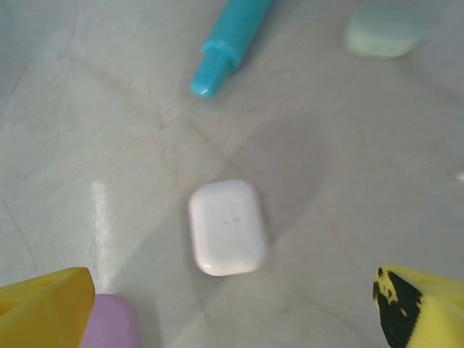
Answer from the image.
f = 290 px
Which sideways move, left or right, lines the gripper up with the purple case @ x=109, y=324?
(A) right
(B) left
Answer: B
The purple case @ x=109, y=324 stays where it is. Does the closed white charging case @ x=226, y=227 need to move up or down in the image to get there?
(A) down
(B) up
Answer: A
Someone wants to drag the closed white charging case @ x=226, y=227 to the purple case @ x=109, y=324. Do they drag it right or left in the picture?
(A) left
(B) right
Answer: A
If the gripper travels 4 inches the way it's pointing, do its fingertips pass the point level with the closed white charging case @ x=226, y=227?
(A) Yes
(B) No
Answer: A
